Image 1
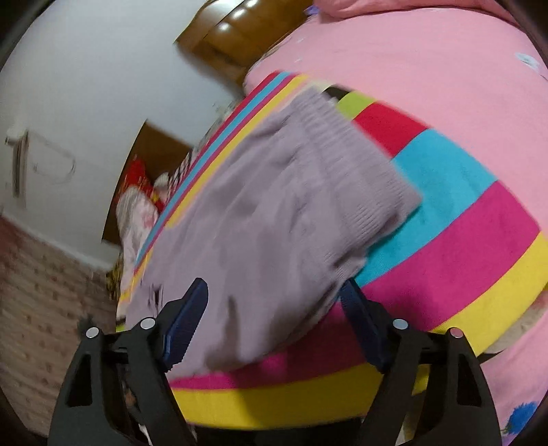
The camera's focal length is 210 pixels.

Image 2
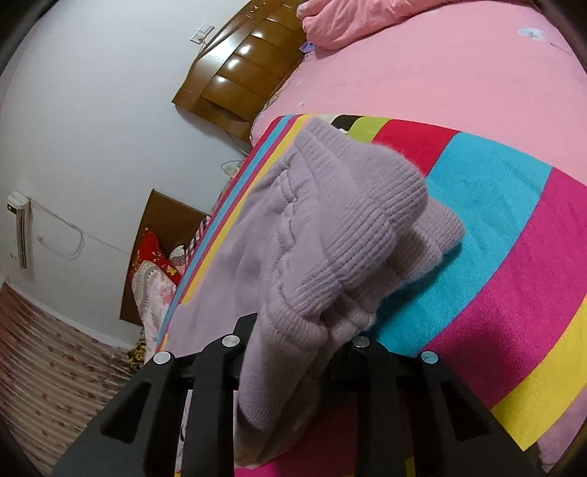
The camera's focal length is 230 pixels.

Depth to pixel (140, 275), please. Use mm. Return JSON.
{"result_mm": 1289}
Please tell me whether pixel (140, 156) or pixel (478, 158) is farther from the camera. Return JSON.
{"result": "pixel (140, 156)"}
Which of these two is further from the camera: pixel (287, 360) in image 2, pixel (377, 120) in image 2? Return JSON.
{"result": "pixel (377, 120) in image 2"}
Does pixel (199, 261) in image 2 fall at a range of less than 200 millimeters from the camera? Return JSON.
{"result": false}
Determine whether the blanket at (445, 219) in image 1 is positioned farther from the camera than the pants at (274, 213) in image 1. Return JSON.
{"result": false}
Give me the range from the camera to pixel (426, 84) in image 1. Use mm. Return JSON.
{"result_mm": 198}
